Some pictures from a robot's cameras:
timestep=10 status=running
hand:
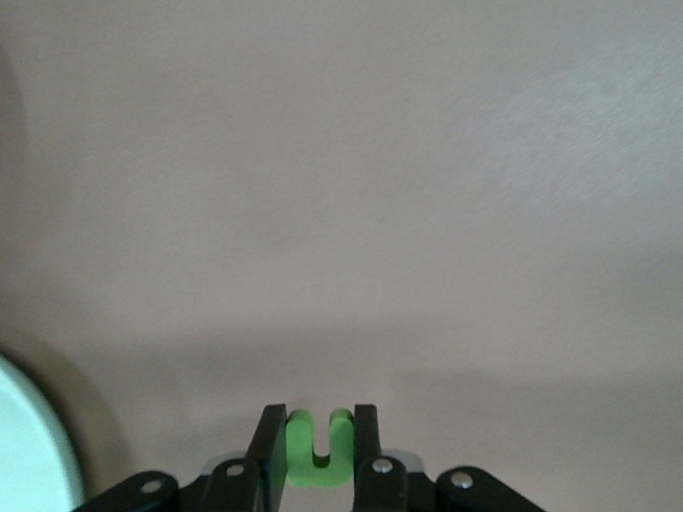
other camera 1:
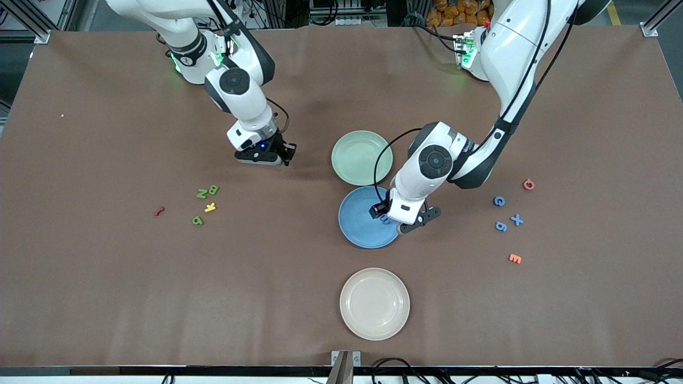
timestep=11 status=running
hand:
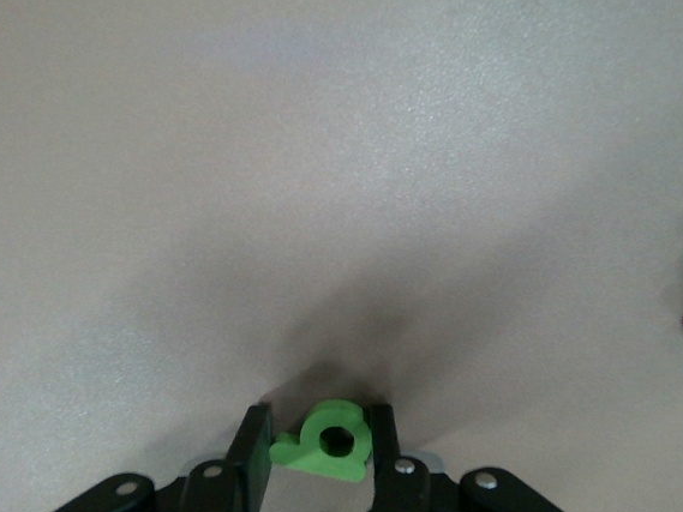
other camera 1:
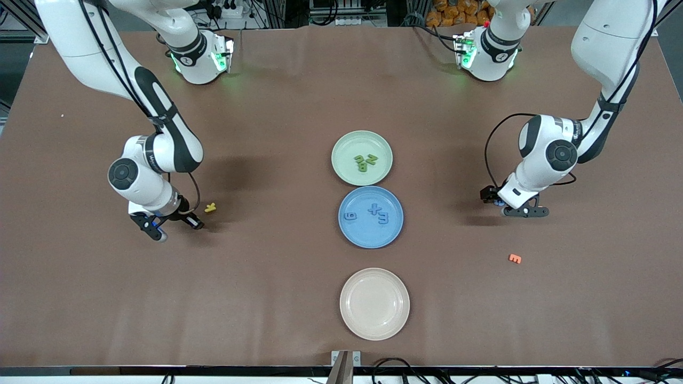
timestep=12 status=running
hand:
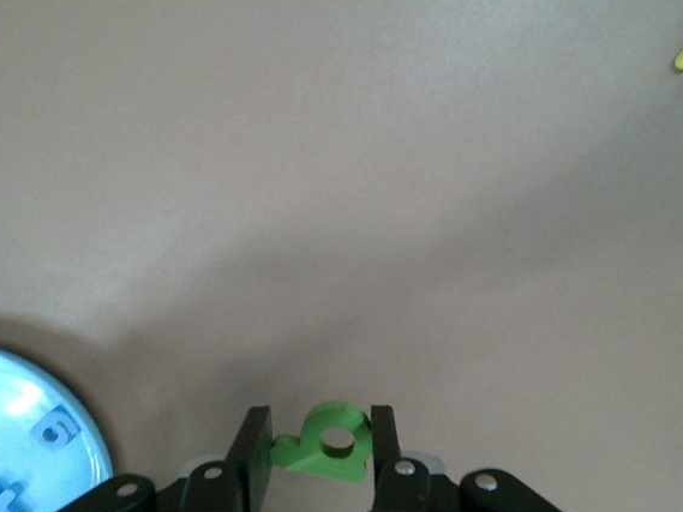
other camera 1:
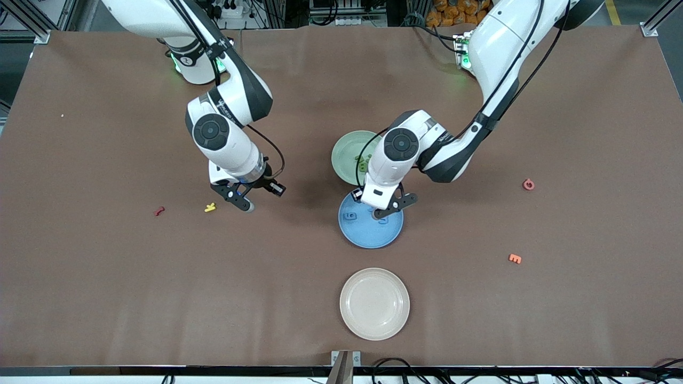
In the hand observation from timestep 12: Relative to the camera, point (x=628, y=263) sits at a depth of 26.3 centimeters.
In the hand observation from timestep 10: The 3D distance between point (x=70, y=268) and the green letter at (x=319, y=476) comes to 17.8 centimeters.
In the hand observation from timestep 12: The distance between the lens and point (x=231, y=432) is 31.0 centimeters.
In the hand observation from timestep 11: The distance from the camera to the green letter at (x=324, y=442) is 15.6 centimeters.
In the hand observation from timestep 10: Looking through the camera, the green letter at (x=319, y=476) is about 14.9 centimeters away.
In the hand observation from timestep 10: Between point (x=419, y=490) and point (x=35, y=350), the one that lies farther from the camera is point (x=35, y=350).
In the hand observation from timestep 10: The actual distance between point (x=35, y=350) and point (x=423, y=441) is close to 20.9 centimeters.
